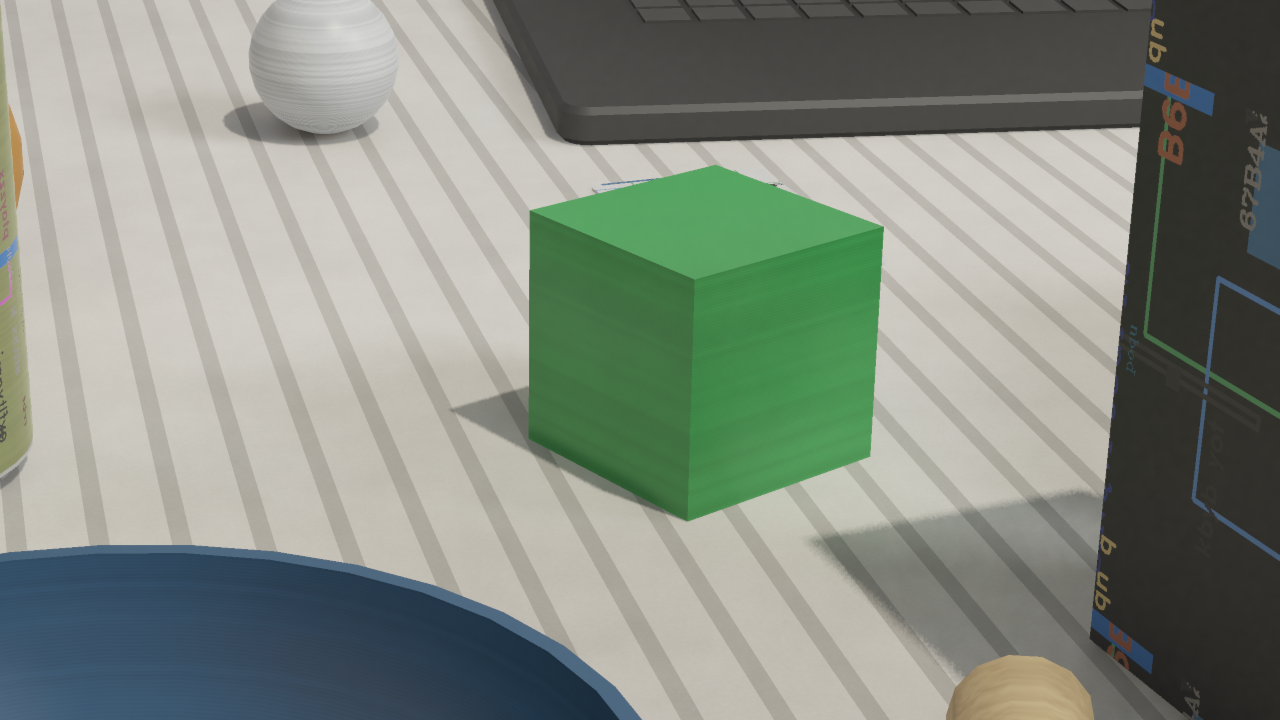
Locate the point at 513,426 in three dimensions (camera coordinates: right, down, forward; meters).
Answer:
(-0.028, 0.015, 0.571)

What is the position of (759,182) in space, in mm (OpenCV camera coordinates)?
(27, -40, 566)

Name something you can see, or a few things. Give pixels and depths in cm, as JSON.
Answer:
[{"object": "ball", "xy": [323, 62], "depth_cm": 74.6}]

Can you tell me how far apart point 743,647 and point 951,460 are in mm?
100

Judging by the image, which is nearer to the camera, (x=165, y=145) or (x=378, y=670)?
(x=378, y=670)

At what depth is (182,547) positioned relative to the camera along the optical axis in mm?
405

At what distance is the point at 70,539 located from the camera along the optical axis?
514mm

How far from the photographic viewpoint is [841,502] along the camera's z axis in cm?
53.8

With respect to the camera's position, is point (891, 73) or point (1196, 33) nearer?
point (1196, 33)

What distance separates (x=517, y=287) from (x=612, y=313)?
0.414 feet

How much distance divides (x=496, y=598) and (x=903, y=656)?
8.0 centimetres

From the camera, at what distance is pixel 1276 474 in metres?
0.421

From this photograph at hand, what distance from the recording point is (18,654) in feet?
1.316

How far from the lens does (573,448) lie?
0.552 m

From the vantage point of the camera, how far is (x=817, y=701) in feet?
1.506

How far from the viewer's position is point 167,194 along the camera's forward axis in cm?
71.7

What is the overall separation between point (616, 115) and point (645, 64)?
5.0cm

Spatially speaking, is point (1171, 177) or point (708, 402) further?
point (708, 402)
